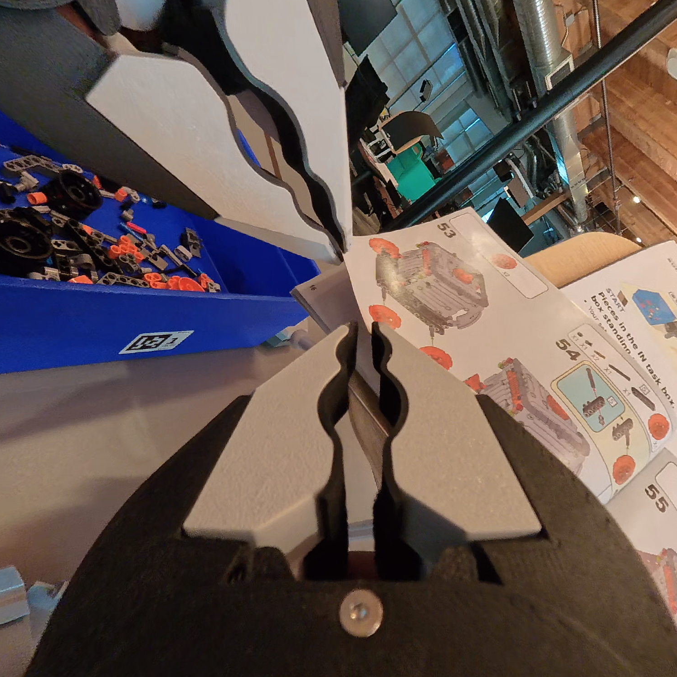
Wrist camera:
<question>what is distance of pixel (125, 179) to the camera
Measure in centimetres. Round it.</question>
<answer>It's about 11 centimetres away.</answer>
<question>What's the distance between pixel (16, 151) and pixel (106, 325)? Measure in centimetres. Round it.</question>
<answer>Estimated: 20 centimetres.</answer>
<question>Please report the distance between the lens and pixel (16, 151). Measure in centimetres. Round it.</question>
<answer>Depth: 30 centimetres.</answer>
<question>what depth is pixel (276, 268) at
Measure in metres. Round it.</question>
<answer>Roughly 0.38 metres from the viewpoint.</answer>
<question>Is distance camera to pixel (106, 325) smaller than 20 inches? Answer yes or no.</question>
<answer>yes</answer>
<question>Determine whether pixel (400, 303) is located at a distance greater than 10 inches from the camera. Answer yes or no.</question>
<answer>no</answer>
